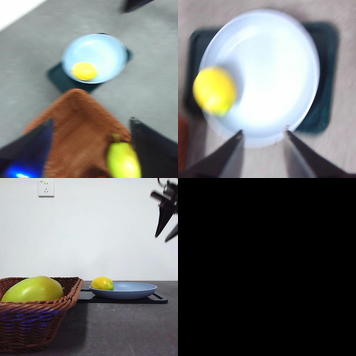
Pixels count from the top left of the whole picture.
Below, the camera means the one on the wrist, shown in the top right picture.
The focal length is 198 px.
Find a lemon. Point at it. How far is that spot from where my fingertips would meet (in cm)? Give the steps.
Where the fingertips would meet: at (265, 144), depth ≈ 12.3 cm
Lemon: at (214, 90), depth ≈ 28.2 cm
Forward = object depth - fingertip depth = 28.2 - 12.3 = 15.9 cm
Right of the fingertips ≈ -7.1 cm
Down from the fingertips ≈ -3.8 cm
Straight-line distance = √(forward² + right² + down²) = √(15.9² + (-7.1)² + (-3.8)²) = 17.8 cm
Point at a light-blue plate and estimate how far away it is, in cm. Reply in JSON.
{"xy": [274, 79], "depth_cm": 29.7}
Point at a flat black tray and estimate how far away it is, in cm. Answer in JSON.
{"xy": [324, 92], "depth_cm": 27.1}
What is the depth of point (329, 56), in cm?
26.9
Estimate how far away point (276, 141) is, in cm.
27.7
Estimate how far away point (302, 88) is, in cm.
27.5
